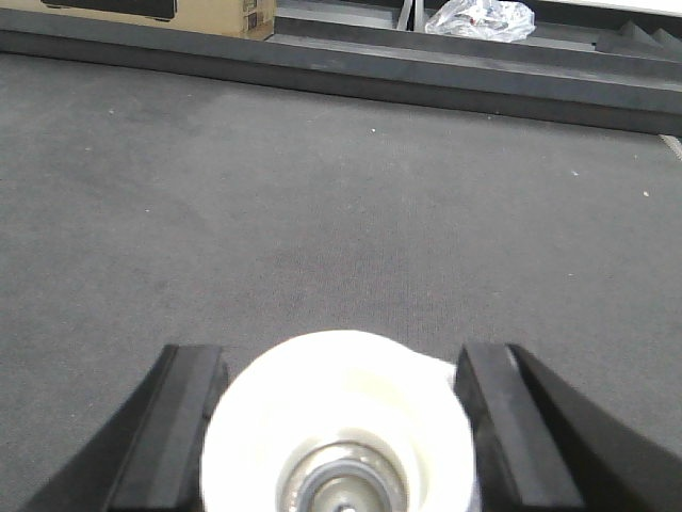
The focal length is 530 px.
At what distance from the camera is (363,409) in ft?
0.346

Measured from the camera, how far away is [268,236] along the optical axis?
61.0cm

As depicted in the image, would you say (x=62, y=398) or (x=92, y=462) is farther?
(x=62, y=398)

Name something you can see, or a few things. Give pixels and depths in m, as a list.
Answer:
- belt (319,192): 0.691 m

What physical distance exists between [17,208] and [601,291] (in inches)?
25.93

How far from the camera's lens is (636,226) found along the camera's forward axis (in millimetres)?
684

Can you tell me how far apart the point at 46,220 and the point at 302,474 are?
597mm

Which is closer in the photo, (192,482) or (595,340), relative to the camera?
(192,482)

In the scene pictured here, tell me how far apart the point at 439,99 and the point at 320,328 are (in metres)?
0.562

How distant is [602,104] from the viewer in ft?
2.943

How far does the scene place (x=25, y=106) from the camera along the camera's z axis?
0.808 m

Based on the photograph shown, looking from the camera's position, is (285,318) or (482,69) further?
(482,69)

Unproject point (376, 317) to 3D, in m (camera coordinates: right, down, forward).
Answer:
(0.035, 0.077, 0.522)

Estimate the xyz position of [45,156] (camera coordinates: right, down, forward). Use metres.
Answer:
(-0.390, -0.110, 0.702)

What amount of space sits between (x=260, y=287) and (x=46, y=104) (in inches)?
20.73

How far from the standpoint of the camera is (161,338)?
0.478 metres

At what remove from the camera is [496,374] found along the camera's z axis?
0.327ft

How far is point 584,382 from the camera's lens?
1.559ft
